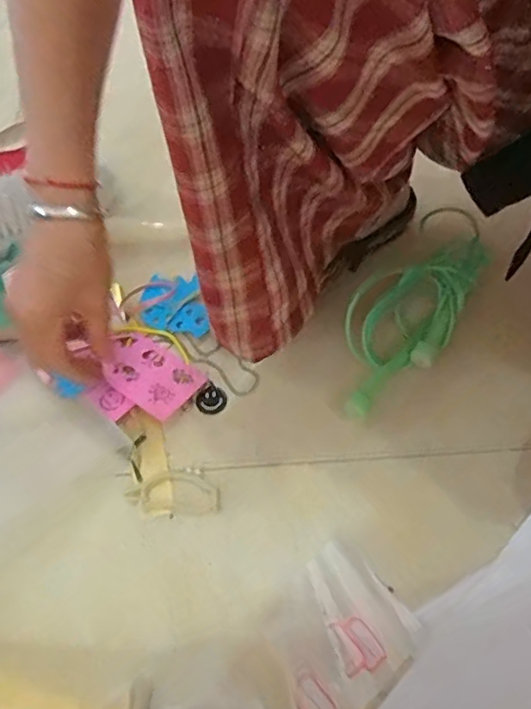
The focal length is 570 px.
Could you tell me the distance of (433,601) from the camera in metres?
0.405

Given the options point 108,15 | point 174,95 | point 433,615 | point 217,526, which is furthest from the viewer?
point 217,526

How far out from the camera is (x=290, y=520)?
0.441 metres

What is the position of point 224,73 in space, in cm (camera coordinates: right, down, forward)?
(-1.7, -11.6, 23.8)

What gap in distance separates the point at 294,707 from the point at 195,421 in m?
0.226

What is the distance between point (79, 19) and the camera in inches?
13.64

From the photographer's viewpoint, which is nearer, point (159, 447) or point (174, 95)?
point (174, 95)

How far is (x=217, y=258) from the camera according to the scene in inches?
12.48

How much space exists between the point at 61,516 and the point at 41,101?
0.302 m

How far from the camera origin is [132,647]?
0.396 meters

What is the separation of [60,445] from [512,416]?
377 millimetres

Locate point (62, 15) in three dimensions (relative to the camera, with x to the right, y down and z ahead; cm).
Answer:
(-12.1, -20.1, 34.1)

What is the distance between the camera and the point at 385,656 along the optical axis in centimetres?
38.6

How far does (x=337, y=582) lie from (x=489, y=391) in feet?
0.680

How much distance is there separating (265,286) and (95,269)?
4.59 inches

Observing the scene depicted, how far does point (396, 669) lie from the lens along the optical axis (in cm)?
38.1

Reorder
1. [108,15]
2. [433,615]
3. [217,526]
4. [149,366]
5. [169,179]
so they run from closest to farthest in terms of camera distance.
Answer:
[108,15] < [433,615] < [217,526] < [149,366] < [169,179]

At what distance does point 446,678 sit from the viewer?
1.241ft

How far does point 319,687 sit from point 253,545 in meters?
0.104

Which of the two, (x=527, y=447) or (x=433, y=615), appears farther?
(x=527, y=447)

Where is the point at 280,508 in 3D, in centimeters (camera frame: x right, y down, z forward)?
(1.2, 12.0, 44.7)

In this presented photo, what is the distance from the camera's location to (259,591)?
0.414m

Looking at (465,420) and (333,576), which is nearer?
(333,576)
